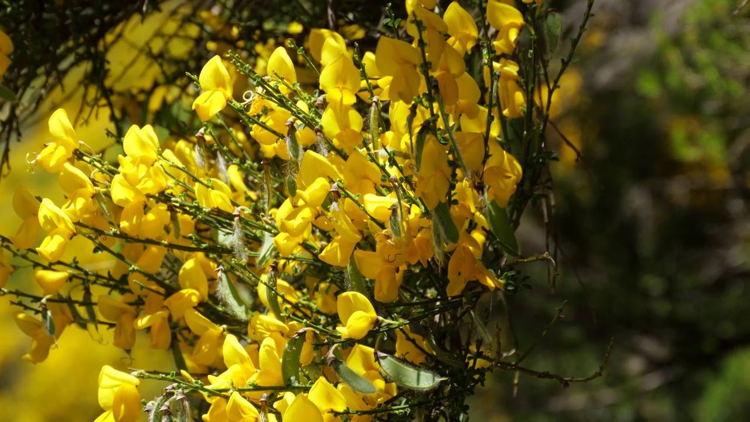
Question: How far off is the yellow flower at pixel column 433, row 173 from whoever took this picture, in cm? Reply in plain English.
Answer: Estimated at 35.7 centimeters.

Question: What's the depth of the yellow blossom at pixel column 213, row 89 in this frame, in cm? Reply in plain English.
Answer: That's 39.7 centimeters.

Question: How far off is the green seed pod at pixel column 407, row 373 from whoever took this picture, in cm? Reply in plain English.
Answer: 37.2 centimeters or so.

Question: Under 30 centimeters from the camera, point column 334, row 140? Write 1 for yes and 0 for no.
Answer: 0

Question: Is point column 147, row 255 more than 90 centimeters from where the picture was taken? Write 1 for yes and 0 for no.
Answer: 0

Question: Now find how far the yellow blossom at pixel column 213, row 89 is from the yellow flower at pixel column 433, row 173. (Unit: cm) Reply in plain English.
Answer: Somewhere around 9.8 centimeters.

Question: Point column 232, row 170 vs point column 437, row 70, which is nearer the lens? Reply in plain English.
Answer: That's point column 437, row 70.

